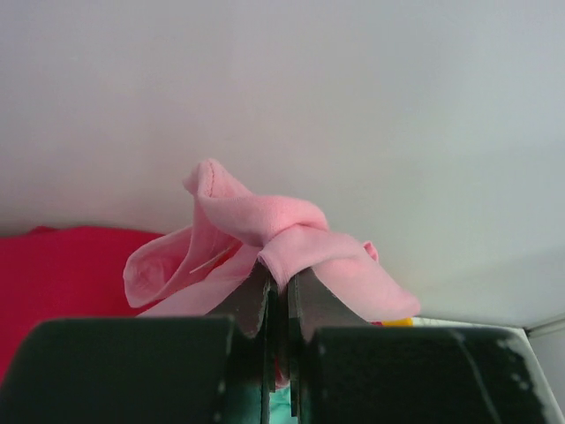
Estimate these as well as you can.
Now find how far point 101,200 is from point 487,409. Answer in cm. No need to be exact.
38 cm

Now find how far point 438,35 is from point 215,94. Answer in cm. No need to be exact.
16 cm

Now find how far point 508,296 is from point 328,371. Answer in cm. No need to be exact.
81 cm

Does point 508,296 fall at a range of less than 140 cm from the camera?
yes

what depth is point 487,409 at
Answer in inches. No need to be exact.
1 in

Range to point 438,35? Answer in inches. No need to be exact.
9 in

